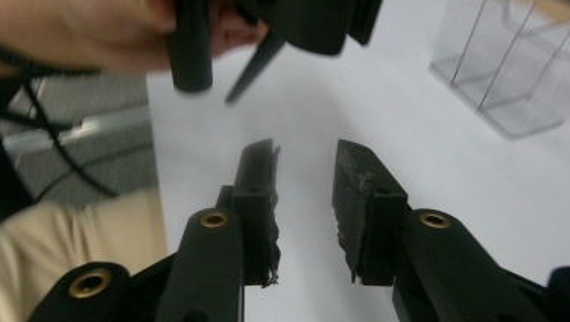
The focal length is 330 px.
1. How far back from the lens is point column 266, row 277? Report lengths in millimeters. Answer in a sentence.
The camera sees point column 266, row 277 at a depth of 78 millimeters.
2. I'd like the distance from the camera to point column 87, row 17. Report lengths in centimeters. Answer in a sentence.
Point column 87, row 17 has a depth from the camera of 15 centimeters.
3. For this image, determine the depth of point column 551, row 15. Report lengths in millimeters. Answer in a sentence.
From the viewpoint of this photo, point column 551, row 15 is 289 millimeters away.
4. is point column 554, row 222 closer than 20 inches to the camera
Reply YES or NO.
YES
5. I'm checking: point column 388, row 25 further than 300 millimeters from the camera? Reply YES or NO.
YES
